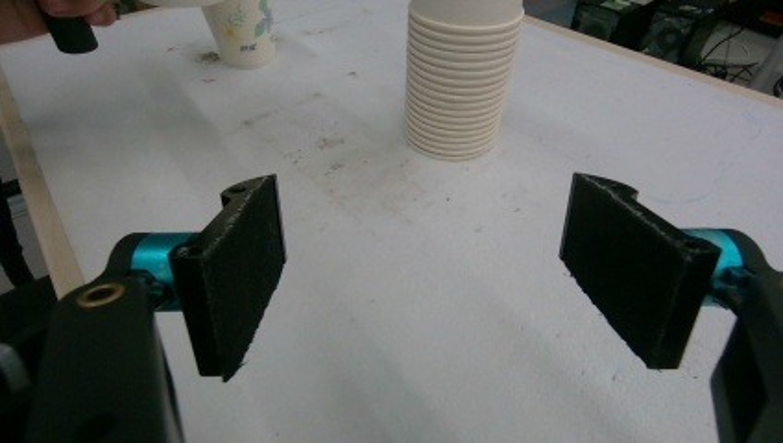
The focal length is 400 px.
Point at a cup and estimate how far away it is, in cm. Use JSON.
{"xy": [226, 23], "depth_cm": 36.5}
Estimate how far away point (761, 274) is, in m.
0.07
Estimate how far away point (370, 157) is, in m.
0.29
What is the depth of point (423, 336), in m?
0.20
